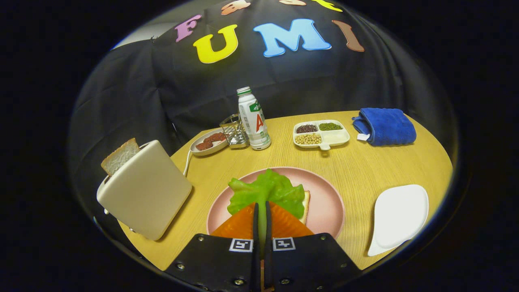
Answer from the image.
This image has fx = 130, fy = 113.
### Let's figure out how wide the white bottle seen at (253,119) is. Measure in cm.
6 cm

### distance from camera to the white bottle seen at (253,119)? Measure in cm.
35 cm

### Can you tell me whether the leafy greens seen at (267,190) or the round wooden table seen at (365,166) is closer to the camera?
the leafy greens

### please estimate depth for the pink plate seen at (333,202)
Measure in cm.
16 cm

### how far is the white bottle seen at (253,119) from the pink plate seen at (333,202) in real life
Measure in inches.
11 in

